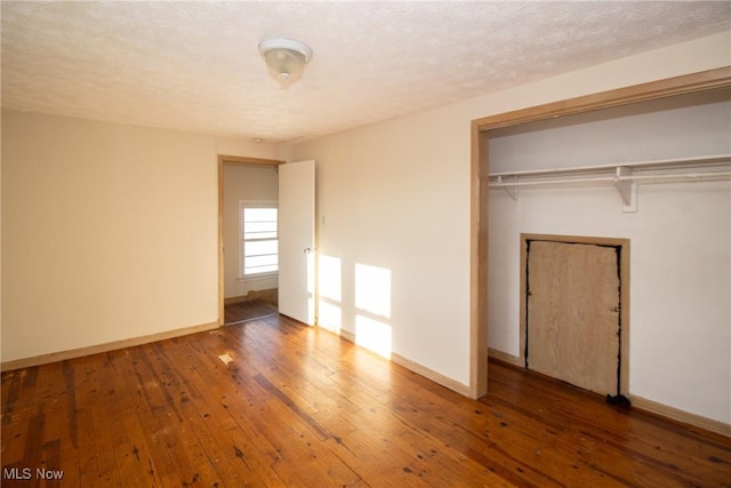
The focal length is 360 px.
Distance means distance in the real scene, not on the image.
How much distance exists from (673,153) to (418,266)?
6.82 ft

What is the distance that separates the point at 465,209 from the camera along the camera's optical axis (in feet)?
9.69

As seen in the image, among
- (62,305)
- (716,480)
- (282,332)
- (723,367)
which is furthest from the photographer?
(282,332)

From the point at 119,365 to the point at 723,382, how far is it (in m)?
4.93

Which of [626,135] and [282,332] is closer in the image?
[626,135]

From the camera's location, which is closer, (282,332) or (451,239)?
(451,239)

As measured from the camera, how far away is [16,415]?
264 cm

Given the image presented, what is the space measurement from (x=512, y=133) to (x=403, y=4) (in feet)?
7.64

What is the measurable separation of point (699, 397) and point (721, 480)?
0.65m

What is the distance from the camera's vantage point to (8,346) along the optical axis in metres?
3.36

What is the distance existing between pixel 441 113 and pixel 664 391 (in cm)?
273

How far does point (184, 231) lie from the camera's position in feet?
14.1

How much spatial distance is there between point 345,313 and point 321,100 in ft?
7.93

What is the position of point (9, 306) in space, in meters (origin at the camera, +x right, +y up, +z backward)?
(-3.25, -0.57, -3.33)

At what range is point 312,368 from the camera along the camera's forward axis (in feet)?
11.4

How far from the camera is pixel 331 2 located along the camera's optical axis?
1.57 meters

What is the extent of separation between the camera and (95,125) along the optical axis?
3.67 meters

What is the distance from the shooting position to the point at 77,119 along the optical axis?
141 inches

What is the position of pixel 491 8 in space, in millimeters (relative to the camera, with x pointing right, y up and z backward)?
(561, 1046, -1620)

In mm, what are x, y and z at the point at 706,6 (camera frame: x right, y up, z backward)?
(1503, 1047, -1606)

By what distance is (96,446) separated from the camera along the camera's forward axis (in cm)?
233

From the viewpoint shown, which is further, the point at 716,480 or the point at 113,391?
the point at 113,391

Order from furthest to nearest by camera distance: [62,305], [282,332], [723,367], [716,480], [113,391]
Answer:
[282,332]
[62,305]
[113,391]
[723,367]
[716,480]
